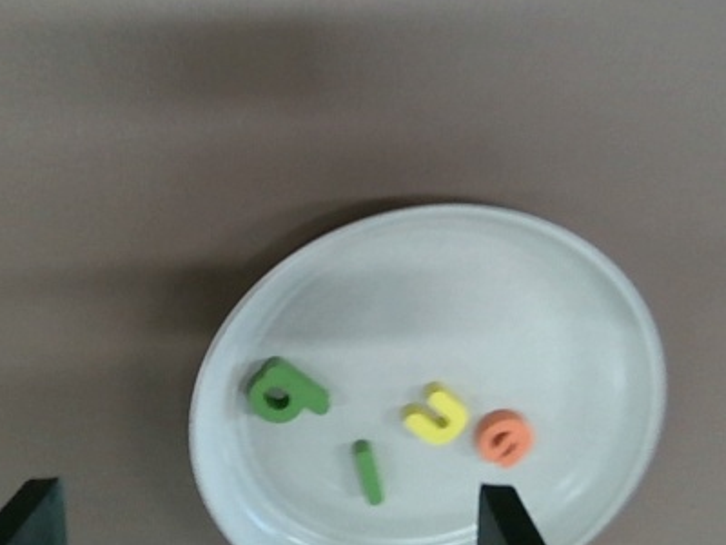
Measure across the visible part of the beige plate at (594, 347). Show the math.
Actual size ≈ 19.8 cm
Opposite edges: (208, 507), (645, 305)
Apparent size = sqrt((645 - 208)^2 + (507 - 305)^2) = 481 px
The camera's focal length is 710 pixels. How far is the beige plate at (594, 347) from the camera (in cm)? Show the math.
Distance = focal length * actual size / apparent size = 710 * 19.8 / 481 = 29.2 cm
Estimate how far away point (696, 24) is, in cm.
26.7
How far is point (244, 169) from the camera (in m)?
0.28
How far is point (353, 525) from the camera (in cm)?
32.7
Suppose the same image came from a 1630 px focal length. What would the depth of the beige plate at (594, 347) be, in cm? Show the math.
Distance = focal length * actual size / apparent size = 1630 * 19.8 / 481 = 67.1 cm
